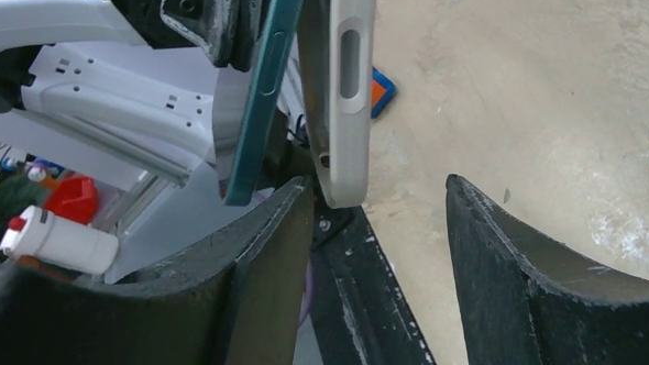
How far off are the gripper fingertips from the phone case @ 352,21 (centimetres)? About 5.9 cm.
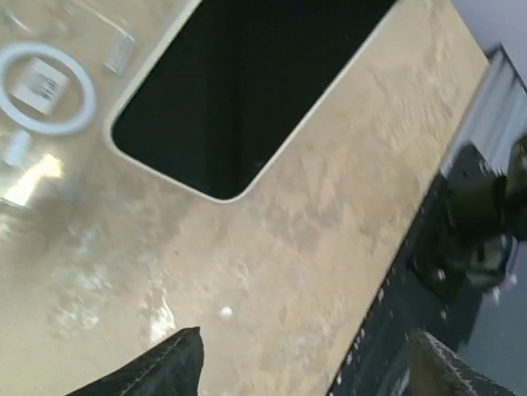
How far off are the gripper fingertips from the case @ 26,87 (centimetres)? About 26.0 cm.
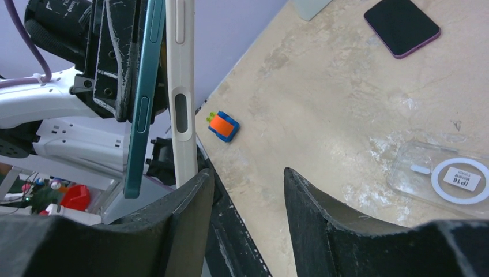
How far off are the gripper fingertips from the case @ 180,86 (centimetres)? About 6.8 cm.
